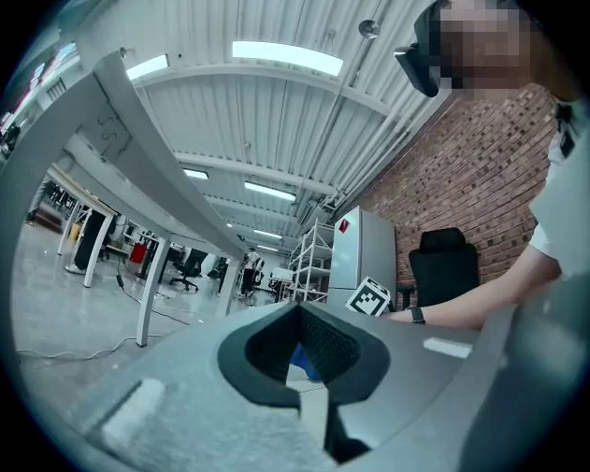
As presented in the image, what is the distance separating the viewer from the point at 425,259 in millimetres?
778

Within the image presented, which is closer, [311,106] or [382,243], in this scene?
[382,243]

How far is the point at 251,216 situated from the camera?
184.76 inches

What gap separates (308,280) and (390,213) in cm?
159.4

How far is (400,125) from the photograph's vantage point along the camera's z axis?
46.57 inches

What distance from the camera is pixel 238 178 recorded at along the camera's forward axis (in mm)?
3293

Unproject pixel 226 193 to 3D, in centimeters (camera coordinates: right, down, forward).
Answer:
(-209.5, -128.5, 399.2)

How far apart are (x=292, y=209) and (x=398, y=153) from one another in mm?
3080

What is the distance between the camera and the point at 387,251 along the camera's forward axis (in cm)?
130.1

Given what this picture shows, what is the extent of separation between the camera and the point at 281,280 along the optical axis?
3083mm

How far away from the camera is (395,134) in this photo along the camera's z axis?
4.272 feet

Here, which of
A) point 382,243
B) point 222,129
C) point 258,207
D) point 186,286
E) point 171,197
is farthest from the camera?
point 258,207

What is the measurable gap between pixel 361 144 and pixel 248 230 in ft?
13.864

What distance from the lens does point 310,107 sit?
155.6 centimetres

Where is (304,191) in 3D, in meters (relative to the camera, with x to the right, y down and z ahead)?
(0.227, -1.094, 3.334)

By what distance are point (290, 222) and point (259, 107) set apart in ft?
11.356

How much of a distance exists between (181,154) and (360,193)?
4.120 meters

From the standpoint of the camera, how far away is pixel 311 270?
8.070 feet

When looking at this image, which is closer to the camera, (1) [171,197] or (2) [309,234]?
(1) [171,197]

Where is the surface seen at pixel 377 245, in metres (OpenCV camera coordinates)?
(0.816, 0.096, 1.287)

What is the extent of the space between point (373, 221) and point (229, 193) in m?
3.965

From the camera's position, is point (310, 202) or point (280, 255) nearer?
point (310, 202)

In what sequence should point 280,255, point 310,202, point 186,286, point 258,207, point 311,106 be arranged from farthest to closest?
point 280,255, point 258,207, point 310,202, point 186,286, point 311,106
